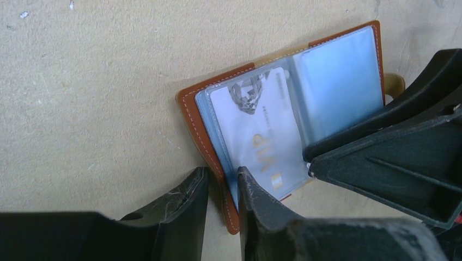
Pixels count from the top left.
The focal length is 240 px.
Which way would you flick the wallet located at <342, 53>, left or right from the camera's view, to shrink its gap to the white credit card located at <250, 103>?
left
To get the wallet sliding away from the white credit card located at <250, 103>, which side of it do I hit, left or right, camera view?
left
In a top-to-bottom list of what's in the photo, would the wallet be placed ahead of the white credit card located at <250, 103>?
yes
